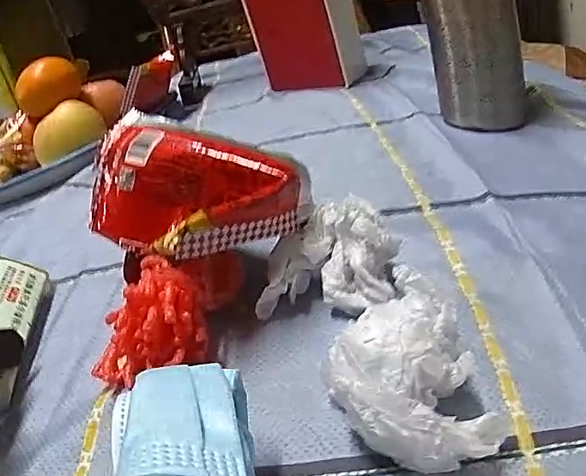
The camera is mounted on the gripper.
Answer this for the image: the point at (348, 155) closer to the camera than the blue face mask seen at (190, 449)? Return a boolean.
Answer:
False
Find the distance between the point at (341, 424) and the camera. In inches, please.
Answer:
6.6 inches
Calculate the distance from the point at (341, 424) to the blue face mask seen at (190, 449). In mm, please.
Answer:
75 millimeters
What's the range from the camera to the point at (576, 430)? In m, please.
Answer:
0.146 meters
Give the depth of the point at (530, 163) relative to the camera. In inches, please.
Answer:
12.7 inches
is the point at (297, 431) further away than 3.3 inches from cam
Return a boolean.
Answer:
True
